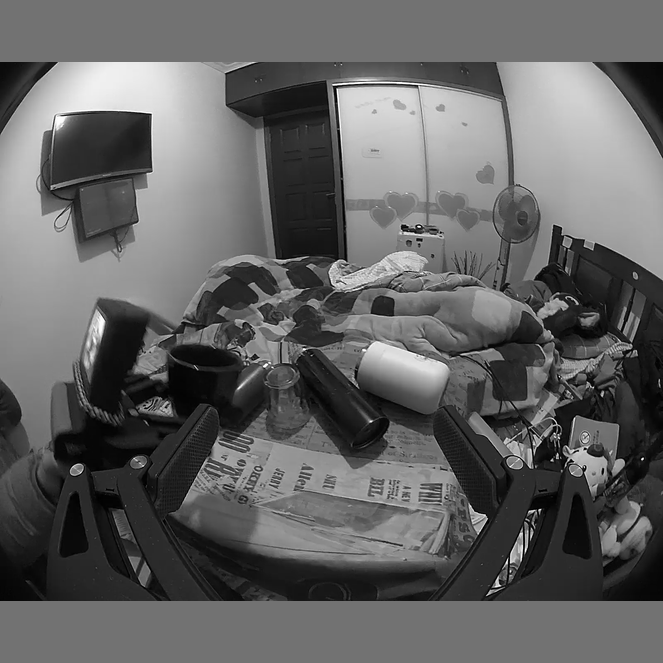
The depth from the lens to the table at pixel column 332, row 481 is 11.6 inches.
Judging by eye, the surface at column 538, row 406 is 19.8 inches from the camera.
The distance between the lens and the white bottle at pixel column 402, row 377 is 13.8 inches.
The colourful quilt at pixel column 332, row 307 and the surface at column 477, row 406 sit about 22.8 inches from each other.
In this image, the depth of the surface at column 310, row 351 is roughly 17.2 inches.
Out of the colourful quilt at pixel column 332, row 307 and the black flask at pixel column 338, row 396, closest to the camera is the black flask.
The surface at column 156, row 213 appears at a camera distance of 49.6 inches.
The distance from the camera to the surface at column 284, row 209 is 104.9 inches.
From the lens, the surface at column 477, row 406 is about 19.7 inches away.
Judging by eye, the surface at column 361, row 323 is 30.9 inches from the camera.
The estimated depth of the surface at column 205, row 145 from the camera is 60.0 inches.
